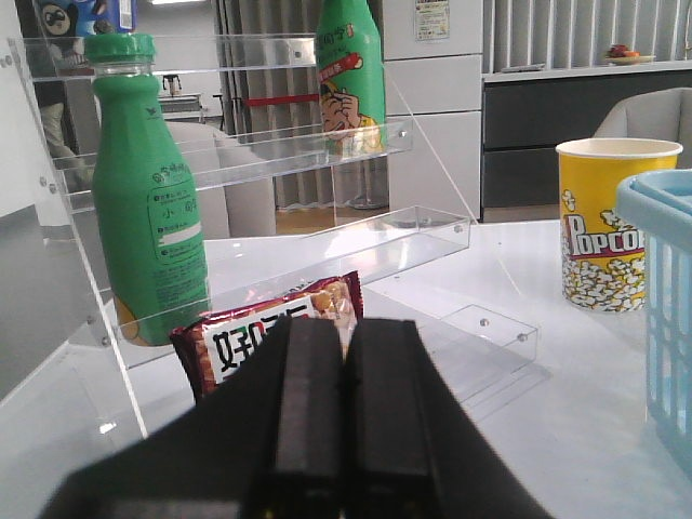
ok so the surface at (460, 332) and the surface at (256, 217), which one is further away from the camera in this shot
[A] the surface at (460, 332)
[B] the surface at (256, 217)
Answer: [B] the surface at (256, 217)
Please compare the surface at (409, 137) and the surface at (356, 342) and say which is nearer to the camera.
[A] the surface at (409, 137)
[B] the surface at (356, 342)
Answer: [B] the surface at (356, 342)
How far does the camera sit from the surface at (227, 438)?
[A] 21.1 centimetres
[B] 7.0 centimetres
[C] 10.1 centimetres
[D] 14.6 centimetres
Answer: [B] 7.0 centimetres
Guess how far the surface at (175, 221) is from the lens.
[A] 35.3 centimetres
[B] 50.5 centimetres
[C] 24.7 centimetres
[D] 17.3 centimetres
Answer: [A] 35.3 centimetres
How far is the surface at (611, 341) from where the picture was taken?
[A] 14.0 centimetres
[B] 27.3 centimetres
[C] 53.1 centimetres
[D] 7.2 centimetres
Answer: [C] 53.1 centimetres
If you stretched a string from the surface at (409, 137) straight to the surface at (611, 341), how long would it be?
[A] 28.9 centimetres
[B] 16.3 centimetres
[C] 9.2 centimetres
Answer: [A] 28.9 centimetres
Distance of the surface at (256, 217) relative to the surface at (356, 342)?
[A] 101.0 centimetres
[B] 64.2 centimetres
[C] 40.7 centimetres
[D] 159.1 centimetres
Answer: [D] 159.1 centimetres
